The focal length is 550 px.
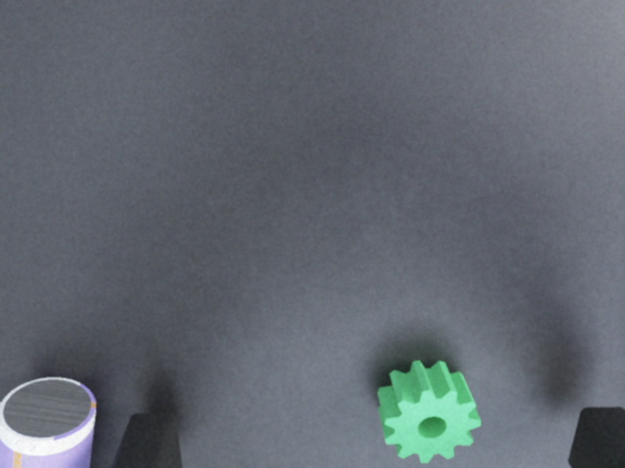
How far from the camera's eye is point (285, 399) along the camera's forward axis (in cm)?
14.7

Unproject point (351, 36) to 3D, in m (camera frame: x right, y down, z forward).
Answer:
(0.008, -0.039, 0.108)

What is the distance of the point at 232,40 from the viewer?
107mm

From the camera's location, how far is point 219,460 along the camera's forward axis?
155 millimetres

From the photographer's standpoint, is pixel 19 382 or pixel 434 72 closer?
pixel 434 72

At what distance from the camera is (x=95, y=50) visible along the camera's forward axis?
0.107 meters

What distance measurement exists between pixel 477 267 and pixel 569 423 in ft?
0.201

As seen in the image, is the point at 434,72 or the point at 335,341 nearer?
the point at 434,72

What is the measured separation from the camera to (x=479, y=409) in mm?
152

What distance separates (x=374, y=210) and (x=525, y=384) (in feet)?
0.223

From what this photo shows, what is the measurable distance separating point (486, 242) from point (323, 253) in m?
0.038

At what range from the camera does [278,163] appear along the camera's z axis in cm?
11.8

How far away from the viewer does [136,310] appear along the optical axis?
0.133 metres

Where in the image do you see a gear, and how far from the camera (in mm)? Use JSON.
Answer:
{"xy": [423, 402], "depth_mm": 135}

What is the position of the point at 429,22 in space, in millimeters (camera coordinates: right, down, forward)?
(23, -41, 108)

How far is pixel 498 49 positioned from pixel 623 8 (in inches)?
0.98

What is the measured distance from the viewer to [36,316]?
5.20 inches

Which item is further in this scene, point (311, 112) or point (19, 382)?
point (19, 382)
